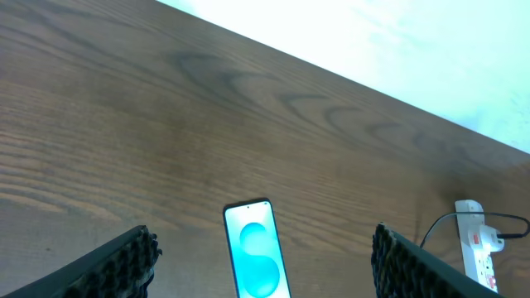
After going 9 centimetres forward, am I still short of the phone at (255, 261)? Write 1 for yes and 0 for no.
1
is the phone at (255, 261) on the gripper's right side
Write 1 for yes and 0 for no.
0
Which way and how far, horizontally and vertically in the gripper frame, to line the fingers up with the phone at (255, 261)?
left: 1.6 centimetres / down: 23.5 centimetres
